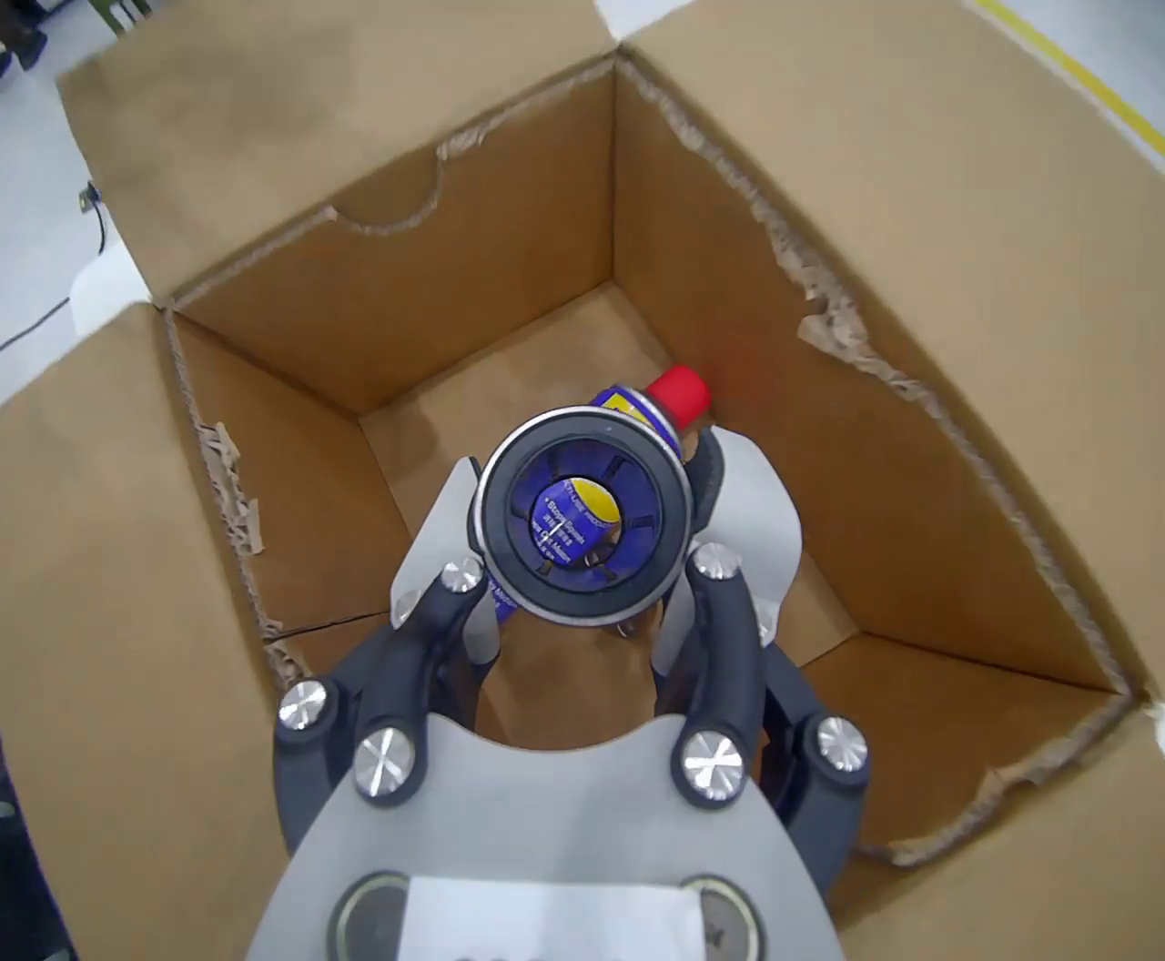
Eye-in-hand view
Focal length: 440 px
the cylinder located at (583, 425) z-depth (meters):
0.10
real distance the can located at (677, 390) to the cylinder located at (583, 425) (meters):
0.18
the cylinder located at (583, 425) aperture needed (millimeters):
47
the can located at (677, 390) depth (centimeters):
26
